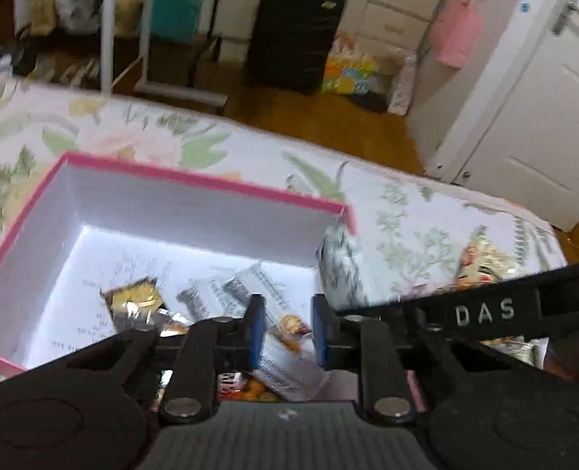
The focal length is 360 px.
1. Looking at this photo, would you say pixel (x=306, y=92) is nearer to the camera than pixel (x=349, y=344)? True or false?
false
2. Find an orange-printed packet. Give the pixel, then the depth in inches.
(x=293, y=326), 13 inches
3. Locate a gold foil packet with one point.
(x=134, y=302)
